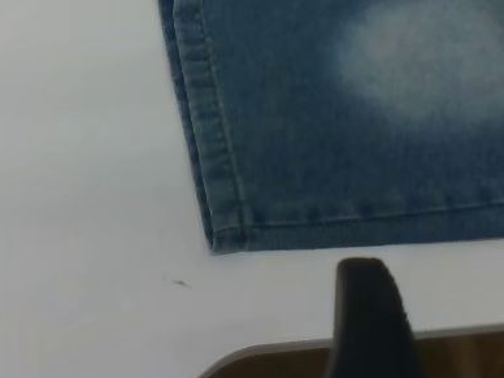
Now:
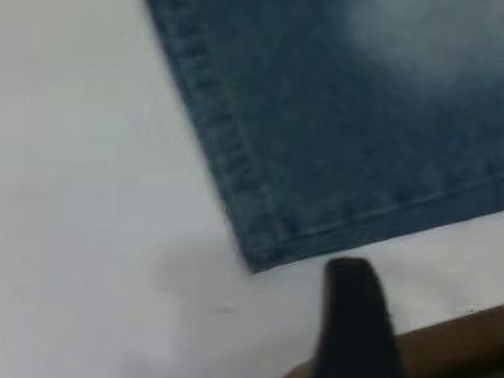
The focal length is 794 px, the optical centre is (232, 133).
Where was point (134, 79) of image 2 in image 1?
[133, 59]
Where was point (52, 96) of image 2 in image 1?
[58, 59]
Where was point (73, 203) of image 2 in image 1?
[50, 144]
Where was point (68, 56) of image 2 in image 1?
[81, 31]
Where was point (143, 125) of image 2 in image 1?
[132, 94]
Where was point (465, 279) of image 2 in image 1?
[396, 269]
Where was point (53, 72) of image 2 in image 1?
[65, 40]
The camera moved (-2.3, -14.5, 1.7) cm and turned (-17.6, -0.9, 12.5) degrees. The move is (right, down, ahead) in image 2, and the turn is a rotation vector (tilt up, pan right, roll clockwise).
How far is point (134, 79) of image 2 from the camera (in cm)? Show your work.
Match in image 1: (133, 59)
Lens distortion: small
With the camera's turn undone = (133, 59) rotated by (17.6, 0.9, -12.5) degrees = (96, -176)
Parallax in y = -176 - 79 = -255 px
Pixels from centre = -176 - 133 = -309 px
Depth = (focal length * move down - pixels from centre * move ahead) / parallax = (794 * (-14.5) - (-309) * 1.7) / (-255) = (-11513 - (-525.3)) / (-255) = -10987.7 / (-255) = 43.1 cm
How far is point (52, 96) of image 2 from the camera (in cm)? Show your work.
Match in image 1: (58, 59)
Lens distortion: small
With the camera's turn undone = (58, 59) rotated by (17.6, 0.9, -12.5) degrees = (18, -157)
Parallax in y = -157 - 96 = -253 px
Pixels from centre = -157 - 133 = -290 px
Depth = (focal length * move down - pixels from centre * move ahead) / parallax = (794 * (-14.5) - (-290) * 1.7) / (-253) = (-11513 - (-493)) / (-253) = -11020 / (-253) = 43.6 cm
